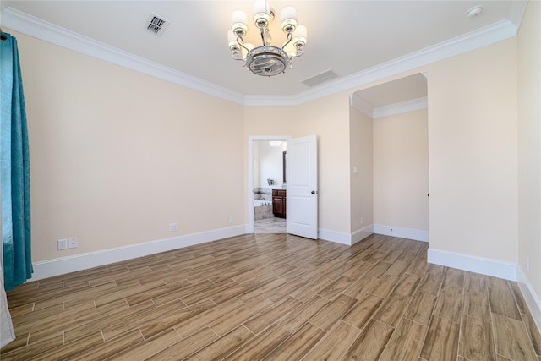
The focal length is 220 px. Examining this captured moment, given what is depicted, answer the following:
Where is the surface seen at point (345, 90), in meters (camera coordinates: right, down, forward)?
(1.41, -1.71, 4.08)

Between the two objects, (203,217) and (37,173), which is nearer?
(37,173)

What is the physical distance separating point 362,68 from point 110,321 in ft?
15.2

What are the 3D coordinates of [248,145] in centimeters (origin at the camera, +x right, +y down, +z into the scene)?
(-51, -79, 491)

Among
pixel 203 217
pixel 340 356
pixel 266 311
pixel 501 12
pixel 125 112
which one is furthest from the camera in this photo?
pixel 203 217

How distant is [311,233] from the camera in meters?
4.45

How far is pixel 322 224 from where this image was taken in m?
4.49

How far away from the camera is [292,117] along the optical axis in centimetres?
494

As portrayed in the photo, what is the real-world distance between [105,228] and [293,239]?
319 cm

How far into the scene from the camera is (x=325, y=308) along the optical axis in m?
2.06

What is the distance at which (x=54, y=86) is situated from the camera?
8.93 feet

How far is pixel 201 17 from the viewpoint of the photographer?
249cm

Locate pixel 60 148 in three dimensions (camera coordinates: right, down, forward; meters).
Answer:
(-2.68, -0.41, 2.75)

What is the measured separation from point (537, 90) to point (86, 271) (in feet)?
17.2

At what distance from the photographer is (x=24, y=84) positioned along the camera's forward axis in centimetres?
254

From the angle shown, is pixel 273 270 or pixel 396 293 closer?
pixel 396 293

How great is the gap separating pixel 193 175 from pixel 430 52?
426 cm

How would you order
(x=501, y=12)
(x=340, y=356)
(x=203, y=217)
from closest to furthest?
1. (x=340, y=356)
2. (x=501, y=12)
3. (x=203, y=217)

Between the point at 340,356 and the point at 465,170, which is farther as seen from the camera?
the point at 465,170

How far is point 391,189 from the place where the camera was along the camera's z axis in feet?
15.5

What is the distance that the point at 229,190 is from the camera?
183 inches

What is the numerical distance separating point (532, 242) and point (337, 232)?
2.50 meters

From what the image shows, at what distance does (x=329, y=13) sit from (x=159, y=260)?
156 inches
